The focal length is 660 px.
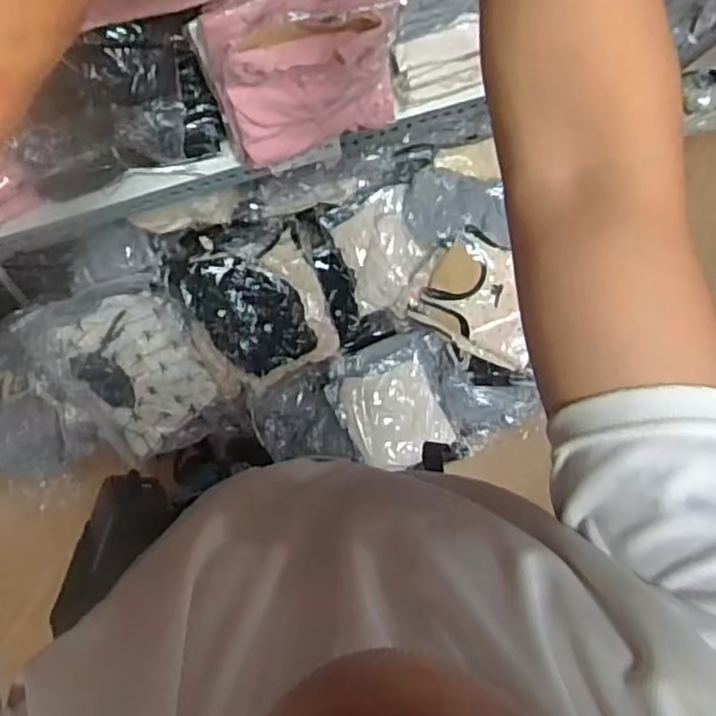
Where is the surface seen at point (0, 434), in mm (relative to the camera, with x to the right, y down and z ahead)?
(-631, 136, 1170)

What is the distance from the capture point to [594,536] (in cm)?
29.0

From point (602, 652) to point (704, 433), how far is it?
96mm

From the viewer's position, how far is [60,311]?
1.18 m

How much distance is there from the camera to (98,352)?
118.7cm

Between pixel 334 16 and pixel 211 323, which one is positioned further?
pixel 211 323

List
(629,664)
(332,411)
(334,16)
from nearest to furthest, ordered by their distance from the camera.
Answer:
(629,664)
(334,16)
(332,411)

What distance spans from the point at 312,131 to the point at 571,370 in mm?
637

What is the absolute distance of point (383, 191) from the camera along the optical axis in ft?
4.43

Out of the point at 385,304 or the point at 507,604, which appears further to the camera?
the point at 385,304

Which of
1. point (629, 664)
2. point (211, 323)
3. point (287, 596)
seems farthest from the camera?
point (211, 323)

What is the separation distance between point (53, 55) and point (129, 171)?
60.1 centimetres

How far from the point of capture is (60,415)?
46.27 inches

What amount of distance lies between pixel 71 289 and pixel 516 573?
1.10 m

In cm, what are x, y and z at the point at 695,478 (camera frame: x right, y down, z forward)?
(13.4, 4.8, 26.4)

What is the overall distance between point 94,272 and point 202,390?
0.29 metres

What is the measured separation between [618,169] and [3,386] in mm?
1135

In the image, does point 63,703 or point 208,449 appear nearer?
point 63,703

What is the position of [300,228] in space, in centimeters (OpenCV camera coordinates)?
(-11.9, -26.7, 136.9)

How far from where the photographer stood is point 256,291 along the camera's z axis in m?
1.20

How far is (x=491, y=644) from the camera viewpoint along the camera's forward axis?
0.26 m

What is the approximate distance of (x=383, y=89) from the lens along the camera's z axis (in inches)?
32.64

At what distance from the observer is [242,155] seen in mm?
848
